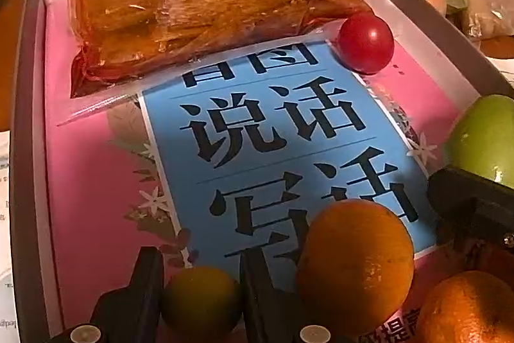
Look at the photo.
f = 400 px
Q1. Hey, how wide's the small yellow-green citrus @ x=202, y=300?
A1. 2.3 centimetres

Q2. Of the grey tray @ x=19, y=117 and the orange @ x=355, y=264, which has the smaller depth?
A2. the orange

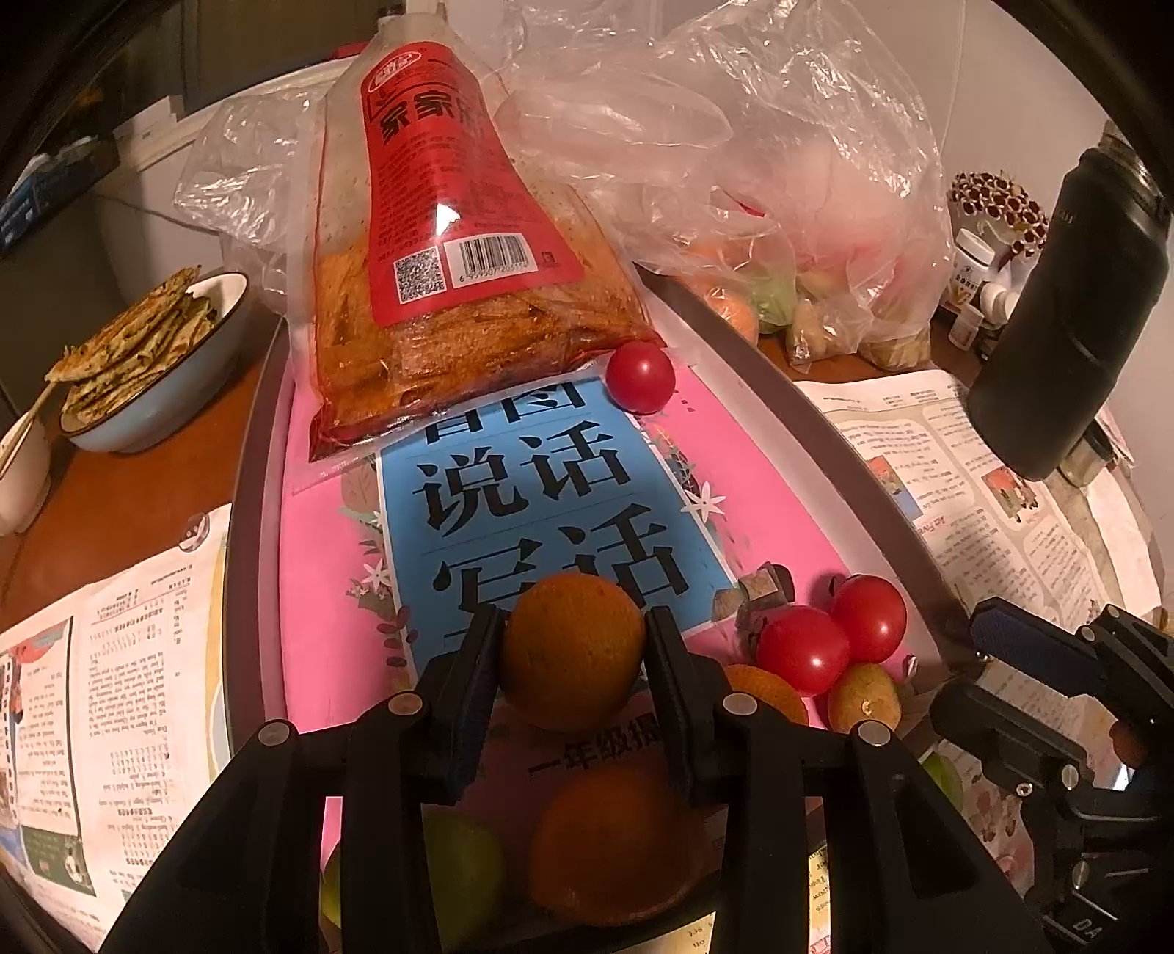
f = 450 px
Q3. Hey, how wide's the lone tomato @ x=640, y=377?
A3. 3.2 centimetres

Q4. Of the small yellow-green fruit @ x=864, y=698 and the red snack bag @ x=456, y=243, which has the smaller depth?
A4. the small yellow-green fruit

